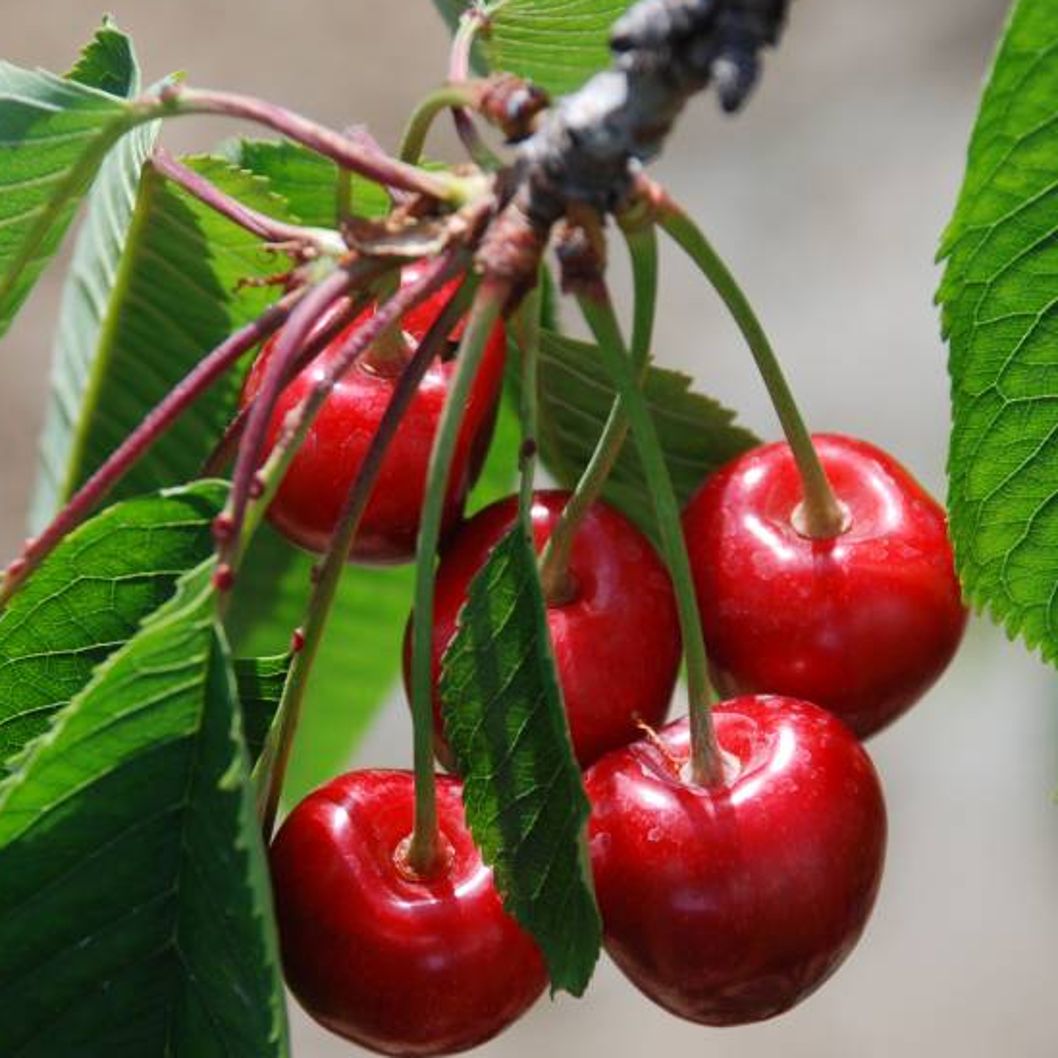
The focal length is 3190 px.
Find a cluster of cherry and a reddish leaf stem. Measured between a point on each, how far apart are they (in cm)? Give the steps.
Cluster of cherry: at (658, 818), depth ≈ 25.4 cm
Reddish leaf stem: at (147, 436), depth ≈ 24.4 cm
Difference in the image plane ≈ 4.9 cm
Depth difference = 25.4 − 24.4 = 1.0 cm
Distance = √(difference in the image plane² + depth difference²) = √(4.9² + 1.0²) = 5.0 cm
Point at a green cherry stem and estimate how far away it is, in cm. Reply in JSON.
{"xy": [424, 557], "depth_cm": 24.4}
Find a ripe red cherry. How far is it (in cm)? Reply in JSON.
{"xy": [737, 858], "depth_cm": 25.2}
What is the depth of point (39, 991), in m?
0.237
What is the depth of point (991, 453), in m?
0.250
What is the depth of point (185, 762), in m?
0.234
